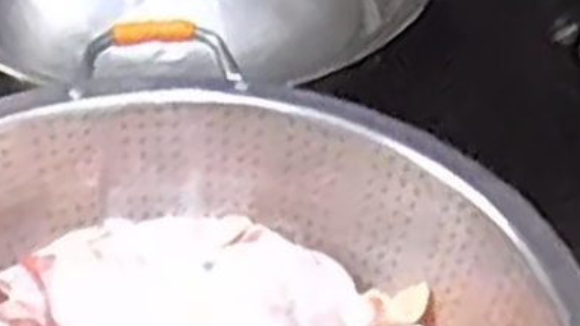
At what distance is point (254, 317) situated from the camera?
2.023 feet

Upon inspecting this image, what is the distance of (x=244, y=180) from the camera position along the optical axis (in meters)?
0.693

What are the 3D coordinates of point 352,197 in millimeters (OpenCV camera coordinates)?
(35, 19, 674)

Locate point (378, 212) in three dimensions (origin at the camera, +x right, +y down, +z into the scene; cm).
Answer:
(4.8, 2.7, 66.6)

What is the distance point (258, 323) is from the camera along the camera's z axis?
61.3 cm

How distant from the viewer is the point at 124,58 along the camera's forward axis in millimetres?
767

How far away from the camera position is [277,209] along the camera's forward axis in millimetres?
695

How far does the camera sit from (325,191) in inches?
26.79

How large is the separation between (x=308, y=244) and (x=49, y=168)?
15.6 centimetres

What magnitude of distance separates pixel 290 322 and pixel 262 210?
0.313ft

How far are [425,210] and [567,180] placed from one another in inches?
13.77

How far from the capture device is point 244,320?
0.612m

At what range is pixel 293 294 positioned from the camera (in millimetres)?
641

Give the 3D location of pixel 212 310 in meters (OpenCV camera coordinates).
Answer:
(-0.040, 0.076, 0.615)

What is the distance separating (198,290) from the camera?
2.055 ft
